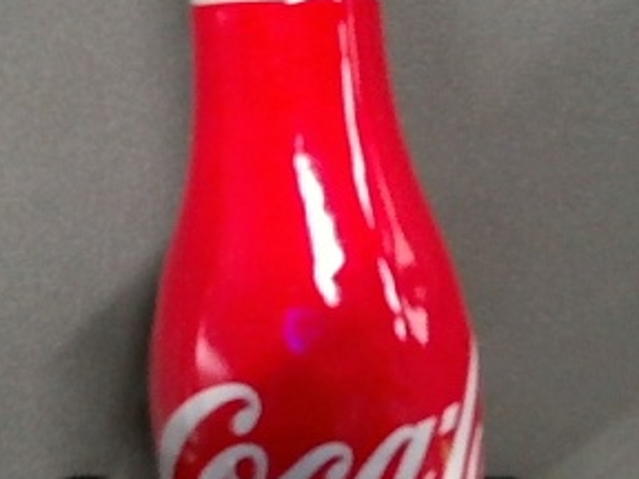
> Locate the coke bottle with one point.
x=311, y=395
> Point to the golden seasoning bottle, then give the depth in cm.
I can't spot any golden seasoning bottle.
